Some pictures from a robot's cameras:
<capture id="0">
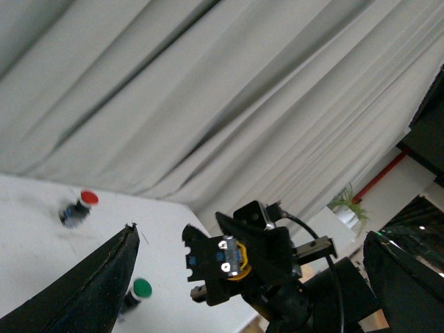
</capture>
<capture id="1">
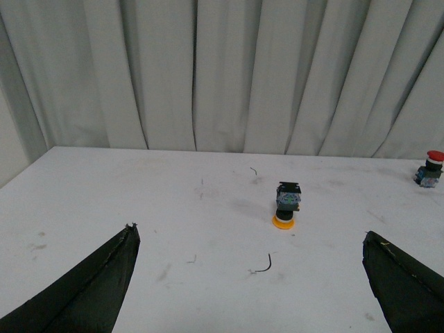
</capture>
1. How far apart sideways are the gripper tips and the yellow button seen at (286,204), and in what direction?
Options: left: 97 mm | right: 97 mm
right: 97 mm
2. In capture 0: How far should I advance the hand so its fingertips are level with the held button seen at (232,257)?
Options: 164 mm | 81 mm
81 mm
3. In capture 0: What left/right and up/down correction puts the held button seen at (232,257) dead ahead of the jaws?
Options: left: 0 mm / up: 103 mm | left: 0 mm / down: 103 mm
left: 0 mm / down: 103 mm
